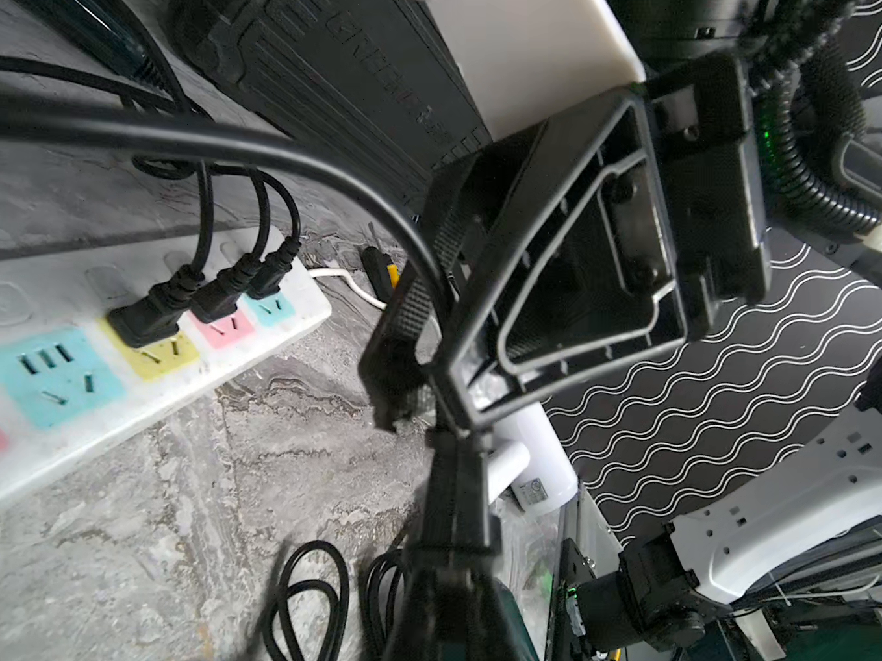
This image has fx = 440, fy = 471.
In a straight line, how far is the socket at [51, 370] from the fingertips?

174 millimeters

Robot, how far forward along the tool axis is the black plug at [147, 321] from your fingertips?

115 millimeters

Need to know: does aligning with the black plug at [147, 321] require a leftward move of the jaws? Write 1 for yes and 0 for no.

1

Identify whether the end effector should move up or down in the wrist image to point at the black plug at [147, 321].

up

